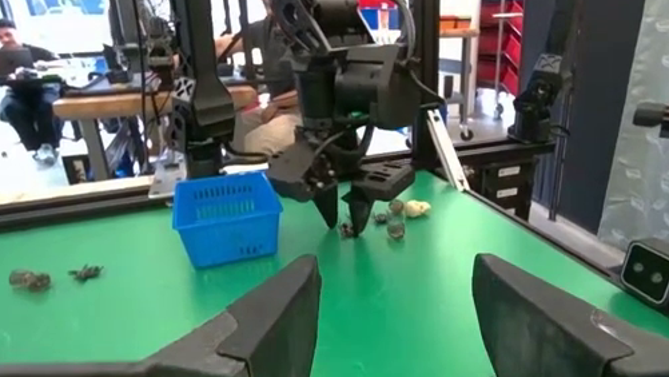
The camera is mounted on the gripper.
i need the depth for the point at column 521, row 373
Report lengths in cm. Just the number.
7.9
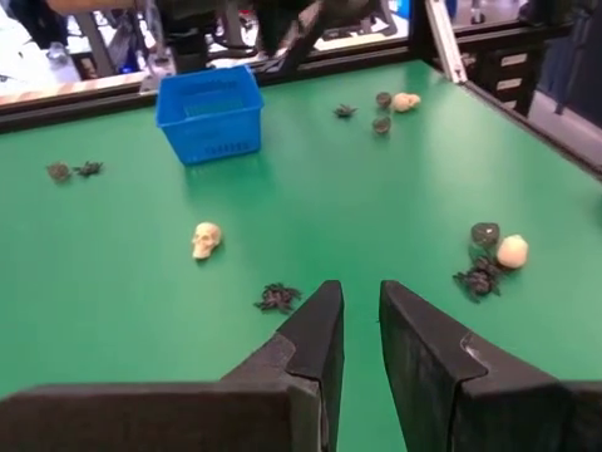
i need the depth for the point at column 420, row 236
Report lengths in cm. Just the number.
33.6
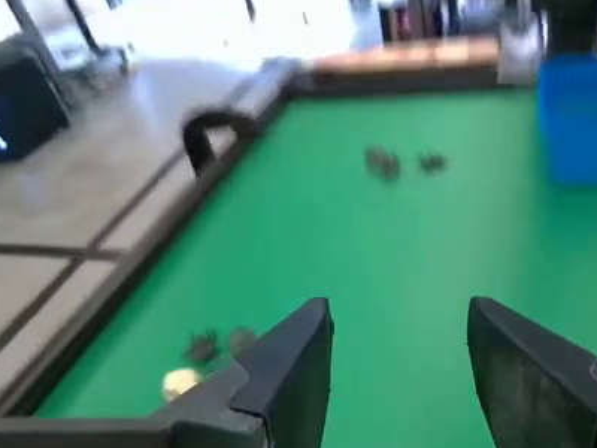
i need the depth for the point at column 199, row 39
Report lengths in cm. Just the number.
369.3
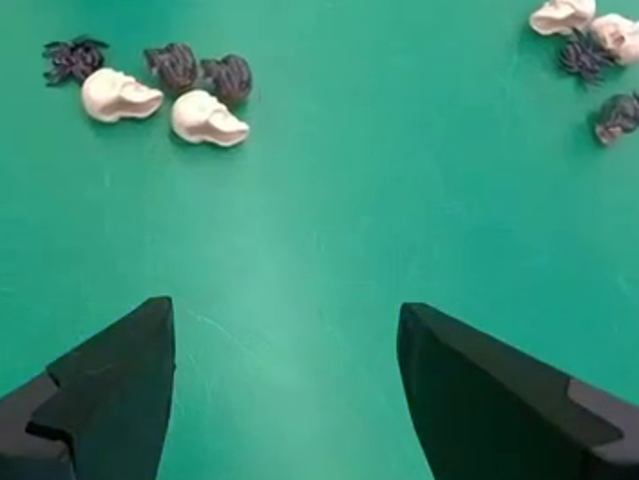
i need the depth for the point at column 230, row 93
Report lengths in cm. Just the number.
26.7
